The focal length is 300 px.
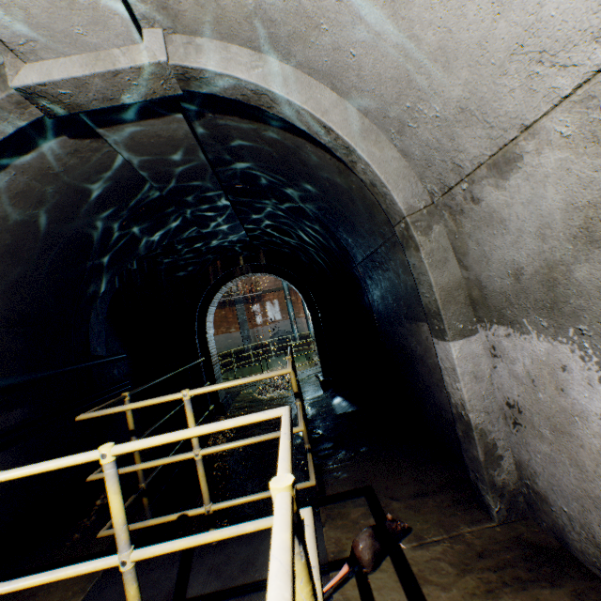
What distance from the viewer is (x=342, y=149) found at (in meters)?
2.29

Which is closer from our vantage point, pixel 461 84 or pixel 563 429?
pixel 461 84

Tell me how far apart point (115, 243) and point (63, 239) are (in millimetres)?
916

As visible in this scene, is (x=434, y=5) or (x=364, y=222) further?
(x=364, y=222)

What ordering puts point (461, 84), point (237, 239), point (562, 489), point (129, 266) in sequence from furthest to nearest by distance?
point (237, 239) → point (129, 266) → point (562, 489) → point (461, 84)

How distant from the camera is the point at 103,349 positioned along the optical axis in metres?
5.07

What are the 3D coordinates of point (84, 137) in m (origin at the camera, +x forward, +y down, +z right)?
(2.96, -1.60, -2.12)

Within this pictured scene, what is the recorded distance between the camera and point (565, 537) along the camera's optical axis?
68.7 inches

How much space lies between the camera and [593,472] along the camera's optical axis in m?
1.47

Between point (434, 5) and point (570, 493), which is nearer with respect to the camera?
point (434, 5)

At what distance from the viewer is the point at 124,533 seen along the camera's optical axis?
1.42 meters

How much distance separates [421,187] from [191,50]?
191 centimetres

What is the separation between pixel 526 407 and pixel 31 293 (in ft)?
16.6

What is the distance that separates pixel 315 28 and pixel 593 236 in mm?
1837

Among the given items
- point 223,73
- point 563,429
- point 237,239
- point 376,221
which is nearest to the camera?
point 563,429

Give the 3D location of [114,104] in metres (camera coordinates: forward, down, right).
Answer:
(2.38, -1.55, -1.48)

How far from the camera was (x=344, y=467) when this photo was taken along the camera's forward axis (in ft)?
10.4

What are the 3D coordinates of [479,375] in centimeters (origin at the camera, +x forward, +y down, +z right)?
(209, 52, 125)

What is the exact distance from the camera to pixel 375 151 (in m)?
2.15

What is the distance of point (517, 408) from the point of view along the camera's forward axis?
74.9 inches

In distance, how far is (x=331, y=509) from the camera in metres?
2.55

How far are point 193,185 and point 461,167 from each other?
3558 millimetres

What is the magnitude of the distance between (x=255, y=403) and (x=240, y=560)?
8.33 meters
